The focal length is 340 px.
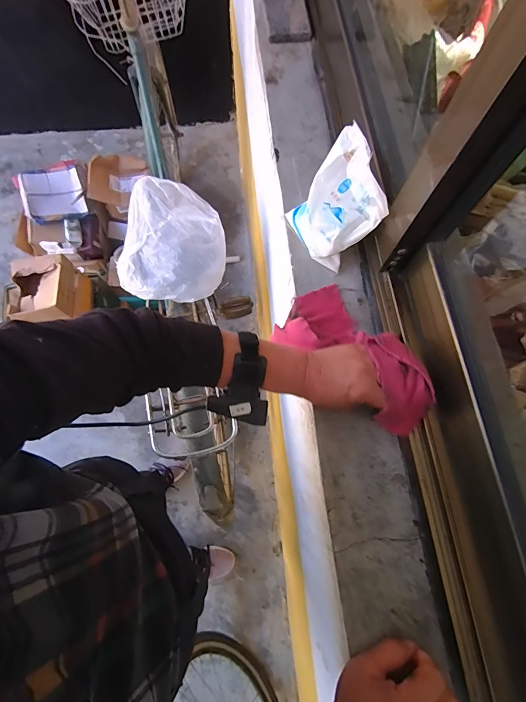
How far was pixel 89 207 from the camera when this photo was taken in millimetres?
1261

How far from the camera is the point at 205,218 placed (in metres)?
0.718

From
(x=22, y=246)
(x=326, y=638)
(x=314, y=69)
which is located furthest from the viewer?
(x=22, y=246)

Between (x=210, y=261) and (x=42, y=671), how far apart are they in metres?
0.641

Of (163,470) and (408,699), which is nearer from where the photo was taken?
(408,699)

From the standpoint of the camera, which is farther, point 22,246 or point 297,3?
point 22,246

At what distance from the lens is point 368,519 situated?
0.394 metres

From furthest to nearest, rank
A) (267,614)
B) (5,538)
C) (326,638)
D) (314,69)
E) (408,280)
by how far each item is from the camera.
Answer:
(267,614) > (314,69) > (326,638) > (408,280) > (5,538)

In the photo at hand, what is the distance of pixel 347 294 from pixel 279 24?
530 mm

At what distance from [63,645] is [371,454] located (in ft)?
1.083

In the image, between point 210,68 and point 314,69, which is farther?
point 210,68

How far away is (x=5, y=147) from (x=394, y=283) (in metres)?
2.164

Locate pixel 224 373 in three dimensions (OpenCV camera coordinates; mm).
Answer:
(-41, 24, 366)

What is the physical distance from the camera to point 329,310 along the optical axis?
18.48 inches

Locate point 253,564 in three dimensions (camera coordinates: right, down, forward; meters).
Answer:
(-0.033, 0.725, 1.172)

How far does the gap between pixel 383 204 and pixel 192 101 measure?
6.017 ft

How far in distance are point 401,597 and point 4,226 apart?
78.55 inches

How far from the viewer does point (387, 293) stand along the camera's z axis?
463 millimetres

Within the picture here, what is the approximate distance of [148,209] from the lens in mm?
716

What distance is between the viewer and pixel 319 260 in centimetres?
48.2

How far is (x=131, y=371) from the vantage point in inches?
11.89

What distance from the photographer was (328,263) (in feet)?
1.580

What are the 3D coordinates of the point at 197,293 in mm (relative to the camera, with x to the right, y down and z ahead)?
(-137, -121, 721)
